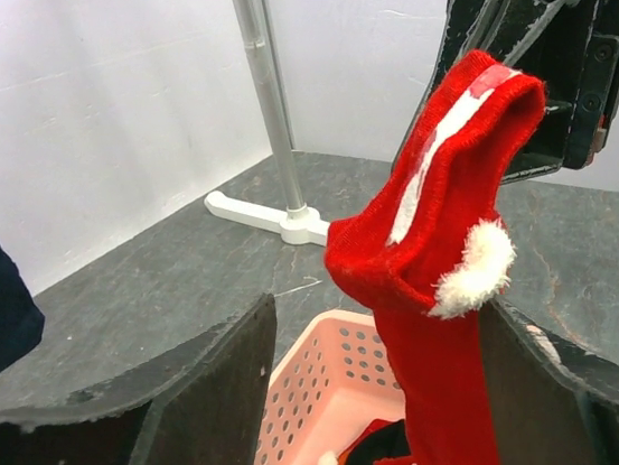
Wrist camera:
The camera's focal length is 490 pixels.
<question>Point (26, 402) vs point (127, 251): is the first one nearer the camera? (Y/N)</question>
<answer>Y.</answer>
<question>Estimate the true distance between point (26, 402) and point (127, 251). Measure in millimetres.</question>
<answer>Between point (26, 402) and point (127, 251), the distance is 267 millimeters.</answer>
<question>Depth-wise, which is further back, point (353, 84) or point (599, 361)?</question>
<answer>Of the two, point (353, 84) and point (599, 361), the farther is point (353, 84).</answer>
